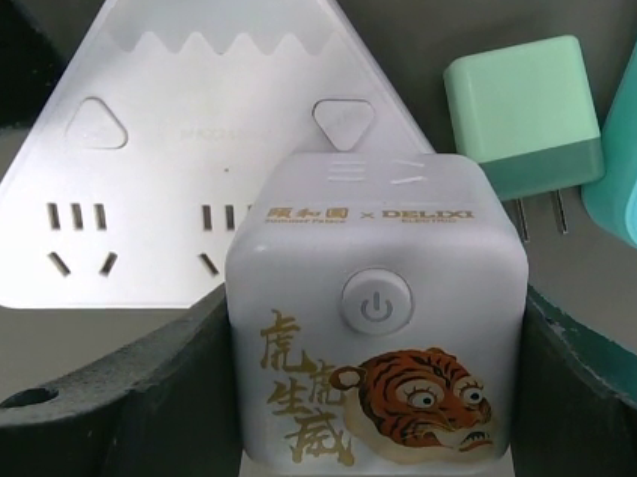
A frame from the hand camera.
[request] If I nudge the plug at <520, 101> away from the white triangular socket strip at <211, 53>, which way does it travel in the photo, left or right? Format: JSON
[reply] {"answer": "right"}
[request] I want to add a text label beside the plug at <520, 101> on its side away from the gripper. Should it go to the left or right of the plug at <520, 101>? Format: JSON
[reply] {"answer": "right"}
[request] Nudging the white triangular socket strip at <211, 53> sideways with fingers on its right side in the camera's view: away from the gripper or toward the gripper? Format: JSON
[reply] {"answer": "away from the gripper"}
